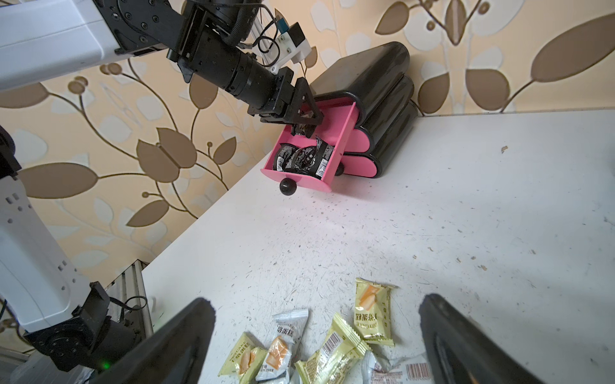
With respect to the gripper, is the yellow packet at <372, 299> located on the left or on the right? right
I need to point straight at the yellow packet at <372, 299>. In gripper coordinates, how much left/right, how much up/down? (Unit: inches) 3.0 inches right, 5.9 inches down
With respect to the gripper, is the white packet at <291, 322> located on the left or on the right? left
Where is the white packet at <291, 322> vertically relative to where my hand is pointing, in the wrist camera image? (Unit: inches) 8.5 inches down
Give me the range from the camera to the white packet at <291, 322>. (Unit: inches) about 12.4 inches
